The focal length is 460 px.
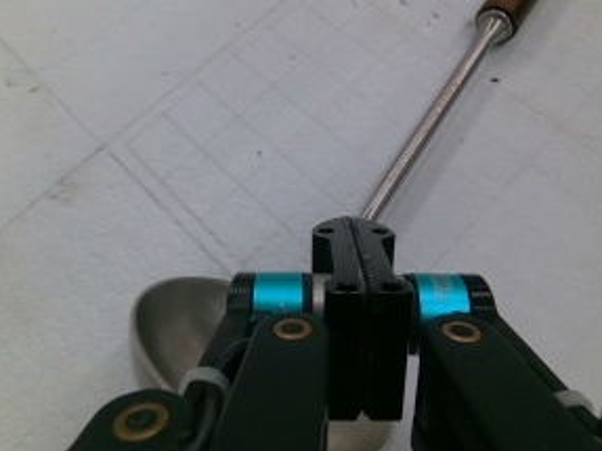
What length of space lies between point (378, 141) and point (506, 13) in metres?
0.072

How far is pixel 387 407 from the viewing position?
80 mm

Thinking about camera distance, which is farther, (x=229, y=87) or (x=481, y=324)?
(x=229, y=87)

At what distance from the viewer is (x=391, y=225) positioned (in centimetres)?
16.2

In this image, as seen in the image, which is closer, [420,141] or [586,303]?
[586,303]

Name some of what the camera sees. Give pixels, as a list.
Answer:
- steel bowl [177,321]

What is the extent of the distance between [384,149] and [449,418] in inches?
4.95

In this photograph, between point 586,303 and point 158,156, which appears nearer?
point 586,303

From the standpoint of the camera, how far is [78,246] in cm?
17.0

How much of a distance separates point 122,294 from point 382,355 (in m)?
0.114

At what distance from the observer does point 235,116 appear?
0.186 metres

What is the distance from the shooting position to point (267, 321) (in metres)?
0.074

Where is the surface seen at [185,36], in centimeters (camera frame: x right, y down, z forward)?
(-5.1, -8.4, 20.4)

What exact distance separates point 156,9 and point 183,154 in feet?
0.265

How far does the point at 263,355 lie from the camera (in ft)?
0.213

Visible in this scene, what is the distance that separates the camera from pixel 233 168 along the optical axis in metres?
0.177

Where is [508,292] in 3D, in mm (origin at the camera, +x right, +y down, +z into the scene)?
(69, 22, 150)

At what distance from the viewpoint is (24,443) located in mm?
145
